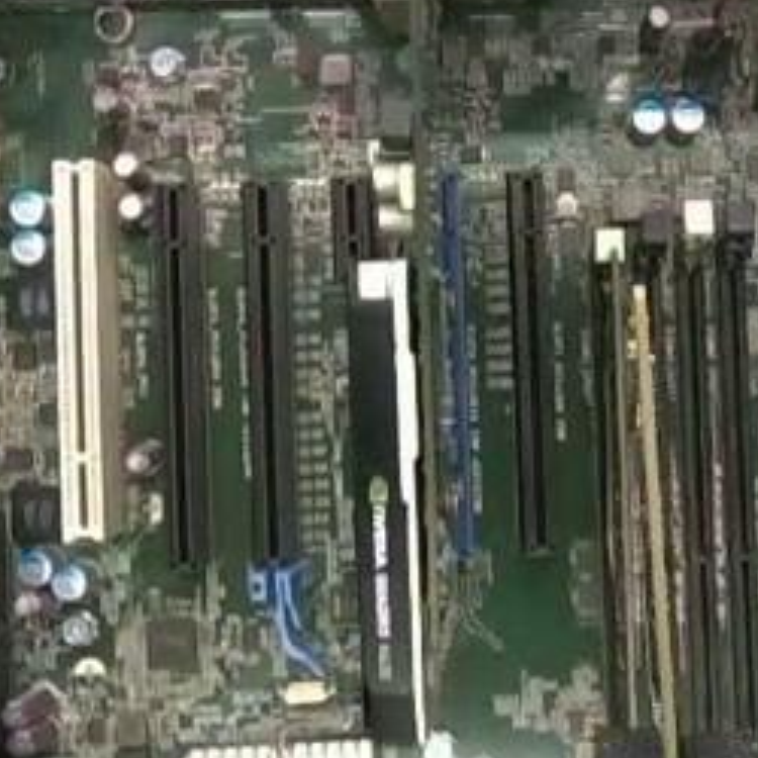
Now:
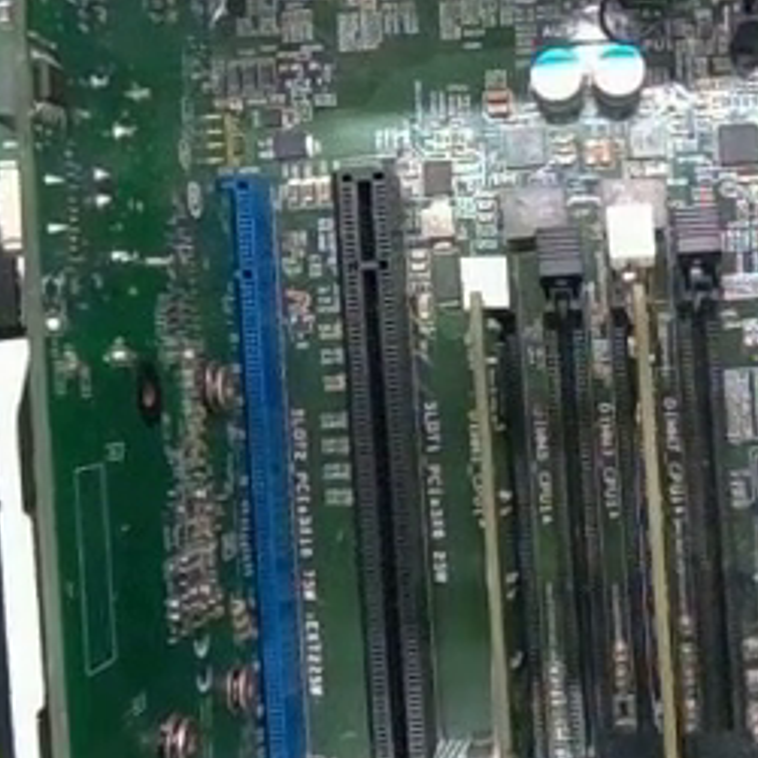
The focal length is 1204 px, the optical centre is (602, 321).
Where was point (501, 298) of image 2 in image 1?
[619, 255]
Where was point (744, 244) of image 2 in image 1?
out of view
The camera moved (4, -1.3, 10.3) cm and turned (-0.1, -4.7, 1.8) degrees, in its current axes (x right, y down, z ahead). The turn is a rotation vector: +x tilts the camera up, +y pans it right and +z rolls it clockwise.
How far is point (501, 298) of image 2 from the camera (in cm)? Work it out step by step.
Match in image 1: (619, 255)
Lens distortion: small
Corrected for the turn = (619, 255) rotated by (0.1, 4.7, -1.8) degrees = (716, 251)
Shift in x = 716 - 501 = 215 px
Pixels from centre = 716 - 602 = 114 px
Depth = (focal length * move right - pixels from centre * move ahead) / shift = (1204 * 4 - 114 * 10.3) / 215 = (4816 - 1174.2) / 215 = 3641.8 / 215 = 16.9 cm
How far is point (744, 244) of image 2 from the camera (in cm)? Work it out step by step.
Match in image 1: out of view, so can't triangulate
Depth by eye ≈ 18.7 cm
